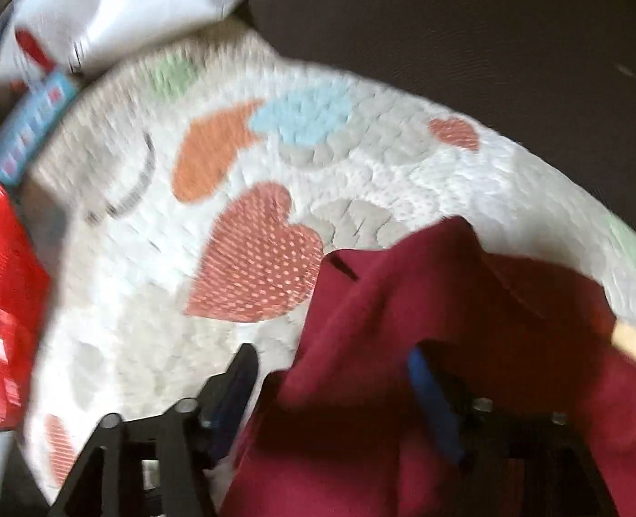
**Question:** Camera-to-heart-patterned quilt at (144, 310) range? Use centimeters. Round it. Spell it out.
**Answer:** Nineteen centimetres.

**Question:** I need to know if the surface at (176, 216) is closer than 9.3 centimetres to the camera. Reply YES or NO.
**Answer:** NO.

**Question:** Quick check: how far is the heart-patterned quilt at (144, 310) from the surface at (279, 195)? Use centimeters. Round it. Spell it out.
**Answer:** Fourteen centimetres.

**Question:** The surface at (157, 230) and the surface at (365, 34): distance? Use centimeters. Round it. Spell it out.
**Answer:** Twenty-five centimetres.

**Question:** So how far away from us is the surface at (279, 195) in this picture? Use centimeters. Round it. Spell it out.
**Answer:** Eighteen centimetres.

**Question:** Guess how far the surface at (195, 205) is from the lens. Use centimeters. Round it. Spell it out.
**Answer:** Twenty centimetres.

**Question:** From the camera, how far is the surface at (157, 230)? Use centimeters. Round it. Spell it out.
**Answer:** Twenty-one centimetres.

